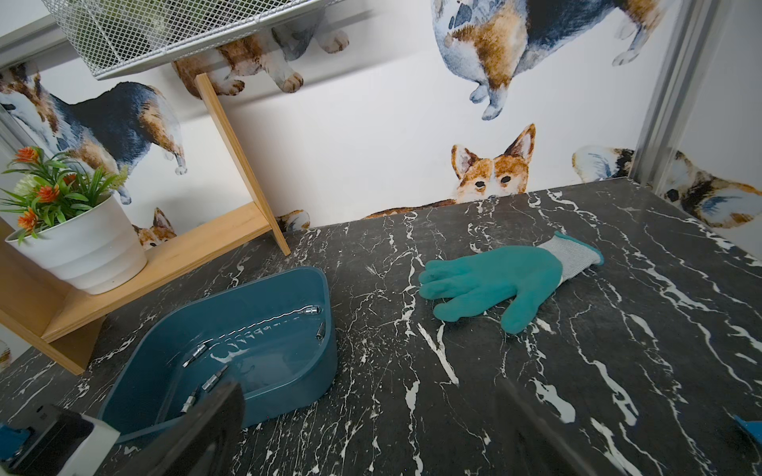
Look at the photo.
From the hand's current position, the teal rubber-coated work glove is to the right.
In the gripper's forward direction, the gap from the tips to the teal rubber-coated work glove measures two hundred twenty-two millimetres.
